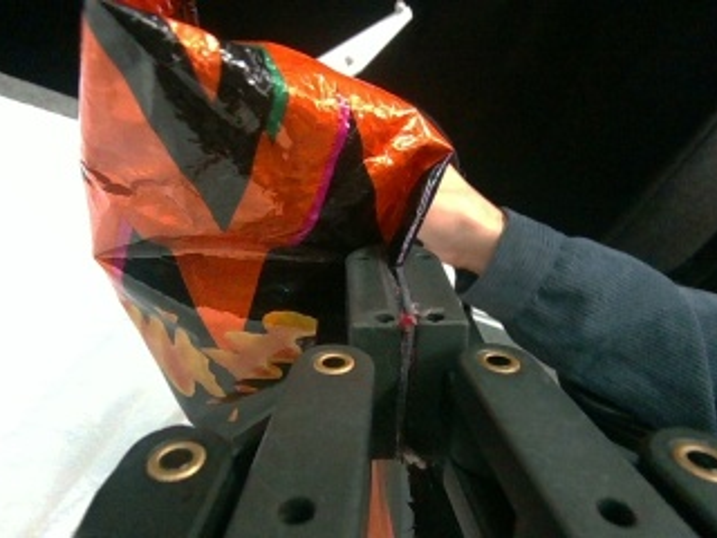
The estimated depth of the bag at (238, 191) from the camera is 9.9 cm.
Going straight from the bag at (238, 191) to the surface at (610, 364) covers 35.0 cm.
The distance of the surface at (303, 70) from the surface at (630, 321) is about 34.2 cm.
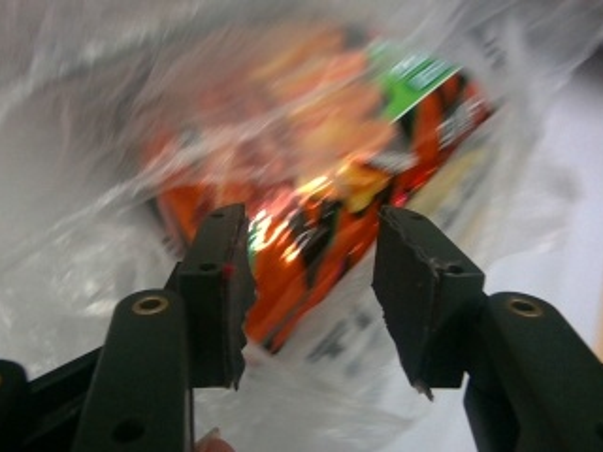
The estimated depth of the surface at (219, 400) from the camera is 14.8 cm.
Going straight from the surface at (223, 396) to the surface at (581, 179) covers 22.3 cm.
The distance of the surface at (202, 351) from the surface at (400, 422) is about 10.2 cm.
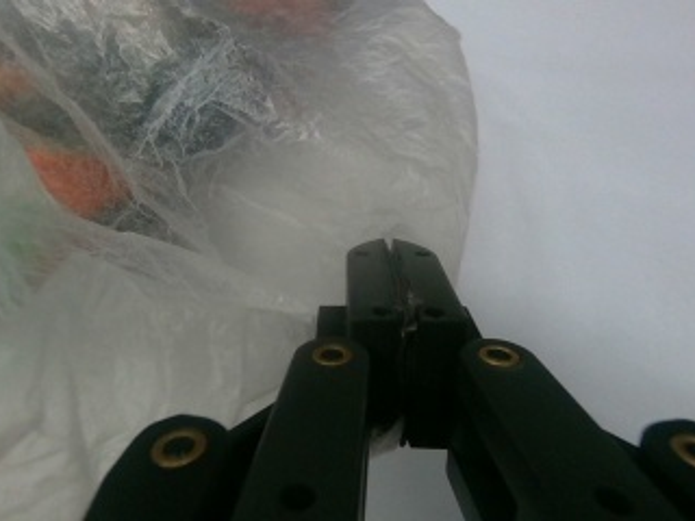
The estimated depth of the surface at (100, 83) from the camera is 18.0 cm.
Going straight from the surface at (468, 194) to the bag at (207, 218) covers 9.7 cm.
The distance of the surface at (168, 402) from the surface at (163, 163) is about 8.6 cm.
